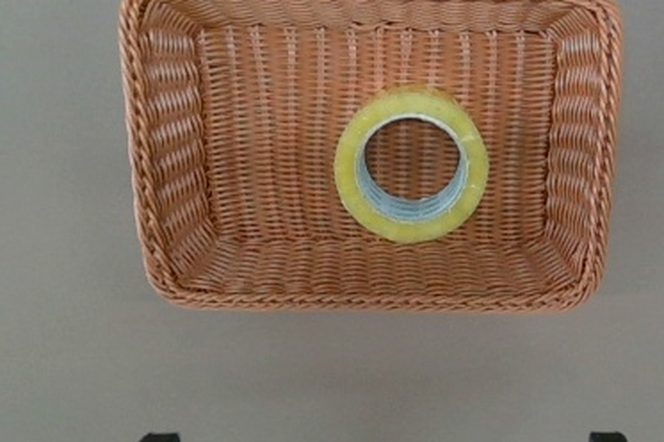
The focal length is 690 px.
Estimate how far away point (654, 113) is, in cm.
55.3
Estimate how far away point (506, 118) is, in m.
0.548
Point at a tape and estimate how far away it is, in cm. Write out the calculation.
Position in the image: (399, 220)
Edge pixels: (357, 112), (466, 220)
Apparent size = √((466 − 357)² + (220 − 112)²) = 153 px
Actual size ≈ 11.3 cm
Depth = focal length × actual size / apparent size = 690 × 11.3 / 153 = 51.0 cm
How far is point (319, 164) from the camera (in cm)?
55.2
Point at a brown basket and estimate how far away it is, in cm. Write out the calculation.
Position in the image: (250, 65)
Edge pixels: (131, 137), (613, 144)
Apparent size = √((613 − 131)² + (144 − 137)²) = 482 px
Actual size ≈ 34.2 cm
Depth = focal length × actual size / apparent size = 690 × 34.2 / 482 = 49.0 cm
